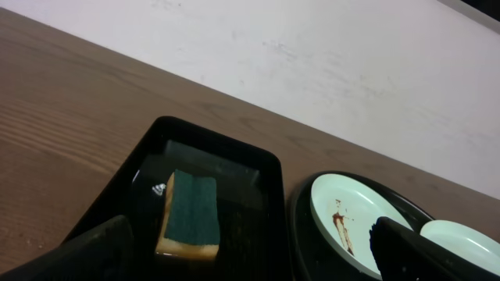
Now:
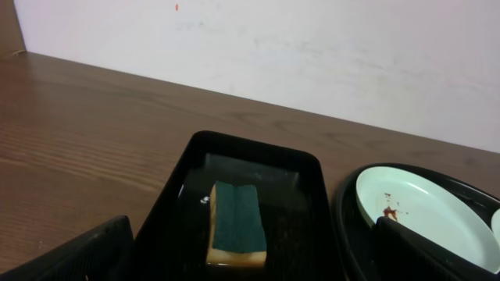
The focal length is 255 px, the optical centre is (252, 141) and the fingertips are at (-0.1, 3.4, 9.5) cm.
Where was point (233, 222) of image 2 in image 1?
[188, 213]
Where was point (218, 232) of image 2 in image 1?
[171, 221]
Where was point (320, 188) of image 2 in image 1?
[278, 188]
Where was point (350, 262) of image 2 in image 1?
[297, 261]
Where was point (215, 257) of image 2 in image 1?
[165, 246]
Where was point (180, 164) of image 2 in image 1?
[138, 147]
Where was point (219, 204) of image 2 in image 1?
[176, 193]
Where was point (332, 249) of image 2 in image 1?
[283, 248]
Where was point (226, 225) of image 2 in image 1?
[180, 216]
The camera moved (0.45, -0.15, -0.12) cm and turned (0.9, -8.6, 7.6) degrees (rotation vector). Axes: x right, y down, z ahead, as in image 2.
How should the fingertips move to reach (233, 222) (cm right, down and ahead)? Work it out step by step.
Same point in image 1: (188, 213)
Lens distortion: small
Without the rotation = (188, 213) rotated by (-0.9, 8.6, -7.6) degrees = (237, 221)
Shift in x = 237 - 233 = 4 px, too small to triangulate
Estimated depth ≈ 25.5 cm
Right of the camera = (x - centre x) × depth / focal length = (233 - 252) × 25.5 / 255 = -1.9 cm
Down from the camera = (y - centre y) × depth / focal length = (222 - 141) × 25.5 / 255 = 8.1 cm
Offset = (right, down, depth) - fingertips = (-1.9, 8.1, 25.5) - (-0.1, 3.4, 9.5) = (-1.8, 4.7, 16.0) cm
Between the fingers? no
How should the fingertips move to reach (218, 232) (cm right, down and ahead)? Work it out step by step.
Same point in image 1: (171, 221)
Lens distortion: small
Without the rotation = (171, 221) rotated by (-0.9, 8.6, -7.6) degrees = (222, 230)
Shift in x = 222 - 218 = 4 px, too small to triangulate
Estimated depth ≈ 24.2 cm
Right of the camera = (x - centre x) × depth / focal length = (218 - 252) × 24.2 / 255 = -3.2 cm
Down from the camera = (y - centre y) × depth / focal length = (232 - 141) × 24.2 / 255 = 8.6 cm
Offset = (right, down, depth) - fingertips = (-3.2, 8.6, 24.2) - (-0.1, 3.4, 9.5) = (-3.1, 5.2, 14.7) cm
Between the fingers? no
